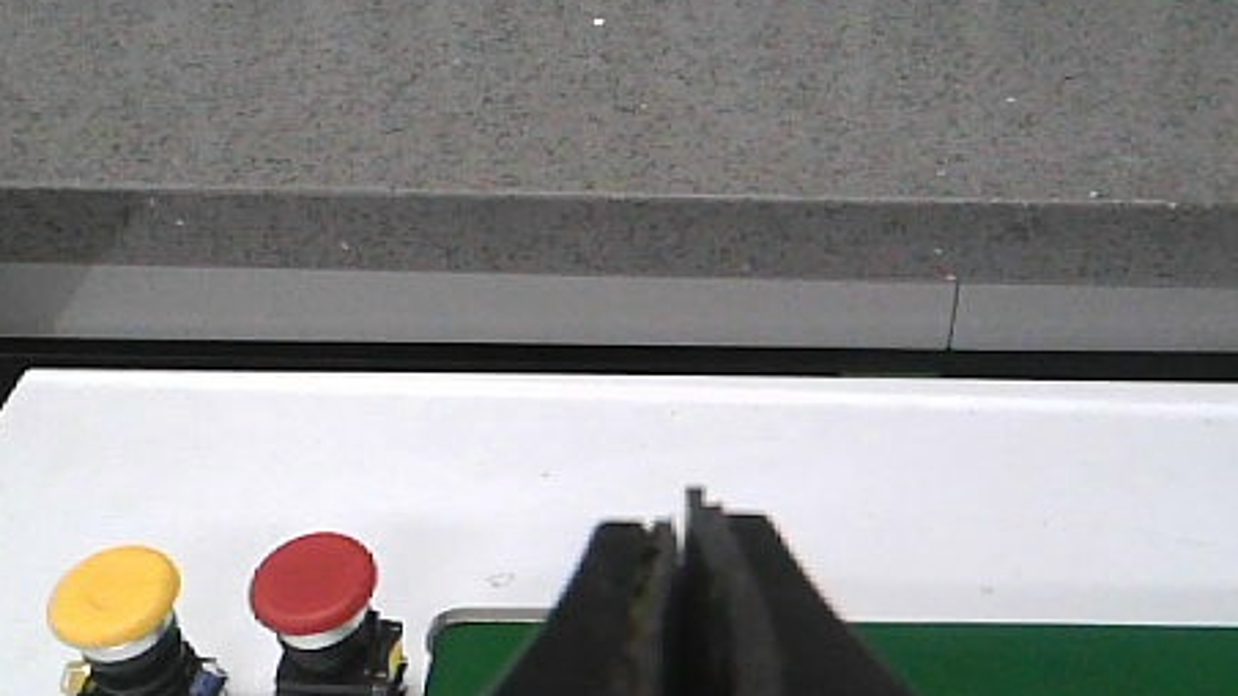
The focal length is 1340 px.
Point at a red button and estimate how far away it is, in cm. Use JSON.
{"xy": [316, 582], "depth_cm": 41.9}
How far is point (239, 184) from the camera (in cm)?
55.0
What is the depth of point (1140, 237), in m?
0.536
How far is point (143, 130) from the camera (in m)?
0.584
